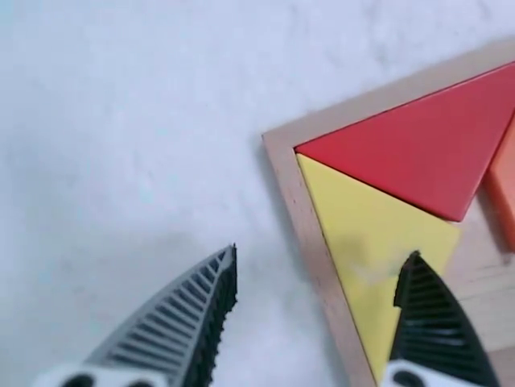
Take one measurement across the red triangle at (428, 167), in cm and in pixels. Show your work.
True size: about 4.6 cm
Endpoints: (404, 105), (450, 220)
Size in the image = sqrt((450 - 404)^2 + (220 - 105)^2) = 124 px
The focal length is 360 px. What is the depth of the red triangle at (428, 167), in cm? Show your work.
Distance = focal length * true size / size in the image = 360 * 4.6 / 124 = 13.4 cm
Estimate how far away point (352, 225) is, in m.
0.138
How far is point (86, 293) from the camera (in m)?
0.160
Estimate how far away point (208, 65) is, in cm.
15.5
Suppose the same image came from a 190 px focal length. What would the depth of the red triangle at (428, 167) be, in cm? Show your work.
Distance = focal length * true size / size in the image = 190 * 4.6 / 124 = 7.0 cm
